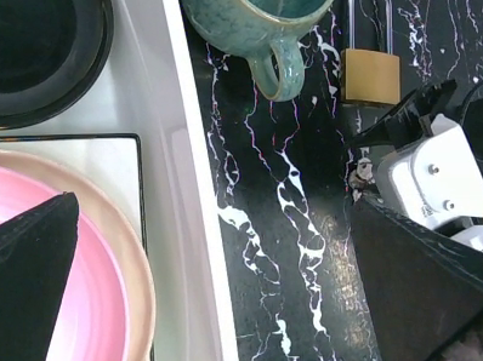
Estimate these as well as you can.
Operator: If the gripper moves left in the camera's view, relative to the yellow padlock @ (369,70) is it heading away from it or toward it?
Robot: away from it
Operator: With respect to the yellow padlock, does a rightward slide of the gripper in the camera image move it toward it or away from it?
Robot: toward it
